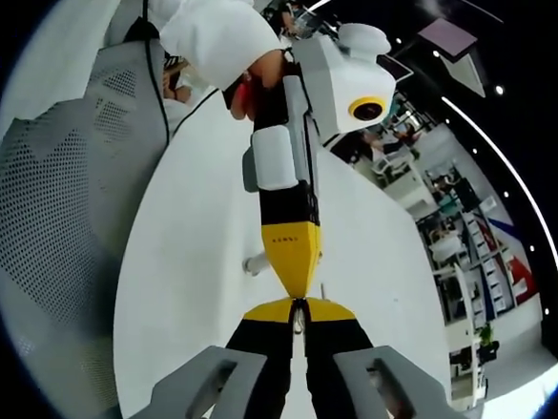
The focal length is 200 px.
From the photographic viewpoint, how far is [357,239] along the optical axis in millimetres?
468

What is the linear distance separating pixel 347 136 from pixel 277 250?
244.8 cm

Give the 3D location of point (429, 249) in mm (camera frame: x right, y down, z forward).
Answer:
(2984, 804, 3153)

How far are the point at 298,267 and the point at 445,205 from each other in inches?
165.69

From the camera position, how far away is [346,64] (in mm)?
95

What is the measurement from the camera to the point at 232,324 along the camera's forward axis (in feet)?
0.671

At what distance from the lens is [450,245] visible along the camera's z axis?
289.4 centimetres

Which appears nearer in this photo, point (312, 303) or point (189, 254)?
point (312, 303)

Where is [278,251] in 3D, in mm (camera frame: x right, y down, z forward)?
(-1, 22, 107)

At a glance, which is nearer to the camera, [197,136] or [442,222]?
[197,136]

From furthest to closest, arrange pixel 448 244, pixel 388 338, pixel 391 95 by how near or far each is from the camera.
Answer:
pixel 448 244, pixel 388 338, pixel 391 95

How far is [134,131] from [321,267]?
1.189 ft

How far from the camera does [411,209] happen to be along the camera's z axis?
3.322 m

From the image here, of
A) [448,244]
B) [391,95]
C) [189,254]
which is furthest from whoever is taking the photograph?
[448,244]

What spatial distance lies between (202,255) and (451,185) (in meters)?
4.382

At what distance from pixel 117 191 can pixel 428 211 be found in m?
4.307

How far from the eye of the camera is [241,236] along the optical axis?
0.281 metres

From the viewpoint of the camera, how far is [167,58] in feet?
1.598

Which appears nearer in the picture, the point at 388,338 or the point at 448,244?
the point at 388,338

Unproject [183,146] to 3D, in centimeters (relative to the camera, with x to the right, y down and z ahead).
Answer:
(-15.8, -10.3, 29.6)

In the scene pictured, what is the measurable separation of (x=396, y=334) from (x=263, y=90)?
55.3cm

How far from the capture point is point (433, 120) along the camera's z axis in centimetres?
423.3

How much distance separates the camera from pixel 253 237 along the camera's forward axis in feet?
0.957
